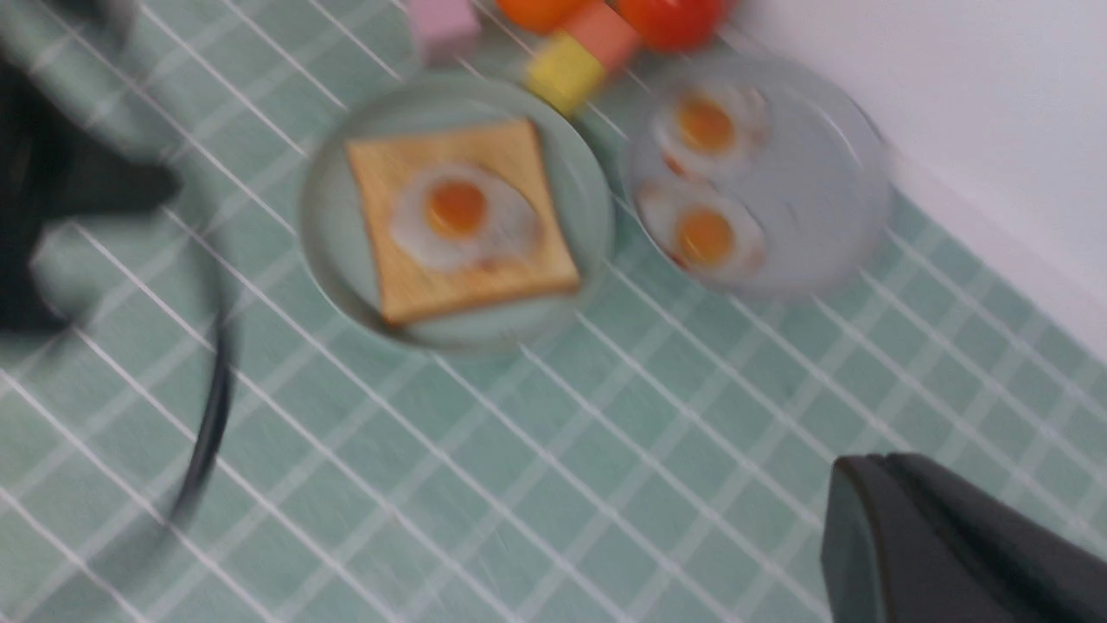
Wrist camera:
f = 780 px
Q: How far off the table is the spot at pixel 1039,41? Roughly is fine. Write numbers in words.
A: one hundred forty millimetres
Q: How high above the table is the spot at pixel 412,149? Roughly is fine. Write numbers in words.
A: twenty-three millimetres
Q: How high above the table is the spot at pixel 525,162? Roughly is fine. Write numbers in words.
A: twenty-three millimetres
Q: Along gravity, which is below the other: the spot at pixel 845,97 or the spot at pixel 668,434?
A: the spot at pixel 668,434
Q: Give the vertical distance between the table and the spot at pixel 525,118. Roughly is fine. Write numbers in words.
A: nineteen millimetres
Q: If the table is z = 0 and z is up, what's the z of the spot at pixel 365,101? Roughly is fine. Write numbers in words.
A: twenty-one millimetres
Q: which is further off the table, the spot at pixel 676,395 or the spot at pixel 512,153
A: the spot at pixel 512,153
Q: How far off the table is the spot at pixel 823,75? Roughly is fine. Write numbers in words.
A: twenty millimetres
